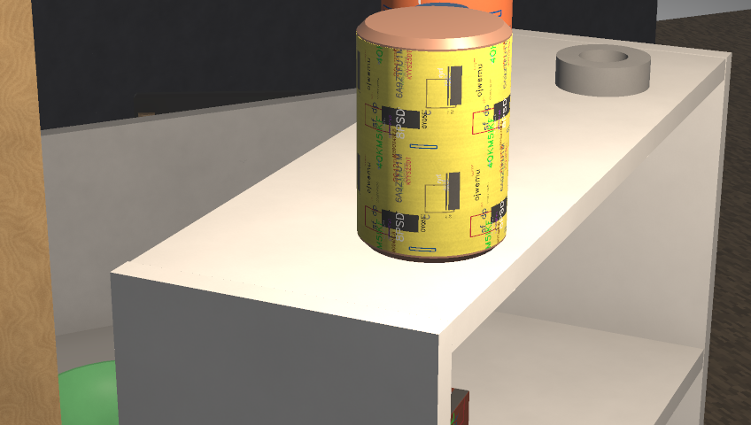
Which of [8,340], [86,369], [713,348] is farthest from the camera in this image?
[713,348]

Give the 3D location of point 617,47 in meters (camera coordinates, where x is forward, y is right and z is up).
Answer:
(1.105, 0.161, 0.110)

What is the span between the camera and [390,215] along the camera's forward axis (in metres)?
0.788

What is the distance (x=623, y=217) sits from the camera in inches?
48.16

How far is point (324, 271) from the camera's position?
784 mm

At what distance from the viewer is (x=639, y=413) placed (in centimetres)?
113.2

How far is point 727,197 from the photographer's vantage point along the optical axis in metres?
4.795

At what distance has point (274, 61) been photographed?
471.6 cm

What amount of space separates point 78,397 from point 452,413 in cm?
65.6

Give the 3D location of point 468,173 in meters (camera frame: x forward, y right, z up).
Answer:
(0.778, 0.044, 0.018)

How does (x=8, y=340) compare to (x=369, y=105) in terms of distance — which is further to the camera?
(x=8, y=340)

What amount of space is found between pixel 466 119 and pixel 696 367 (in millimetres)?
511

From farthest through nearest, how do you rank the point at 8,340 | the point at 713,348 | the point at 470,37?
1. the point at 713,348
2. the point at 8,340
3. the point at 470,37

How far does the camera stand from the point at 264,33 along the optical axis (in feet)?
15.290

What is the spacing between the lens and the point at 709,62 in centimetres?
114.2

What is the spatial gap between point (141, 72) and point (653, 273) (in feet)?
10.690

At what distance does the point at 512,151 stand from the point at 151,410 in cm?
27.7

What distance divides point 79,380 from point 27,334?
673 mm

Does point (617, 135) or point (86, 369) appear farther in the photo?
point (86, 369)

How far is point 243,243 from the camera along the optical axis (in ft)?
2.683

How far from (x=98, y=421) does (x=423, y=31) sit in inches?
36.88

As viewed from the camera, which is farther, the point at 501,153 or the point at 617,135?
the point at 617,135

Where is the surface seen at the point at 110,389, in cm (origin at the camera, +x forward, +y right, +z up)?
(163.2, -26.1, -17.4)
